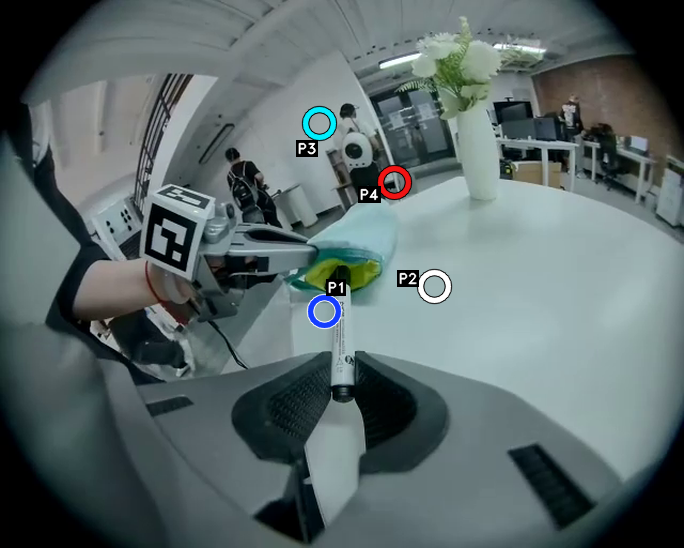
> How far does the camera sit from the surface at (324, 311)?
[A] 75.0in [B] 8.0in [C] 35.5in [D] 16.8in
B
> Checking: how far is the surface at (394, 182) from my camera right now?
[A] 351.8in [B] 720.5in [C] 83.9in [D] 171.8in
C
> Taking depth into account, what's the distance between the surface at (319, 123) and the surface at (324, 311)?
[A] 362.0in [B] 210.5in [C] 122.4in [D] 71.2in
C
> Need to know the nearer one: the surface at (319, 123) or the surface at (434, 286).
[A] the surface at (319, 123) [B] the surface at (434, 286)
B
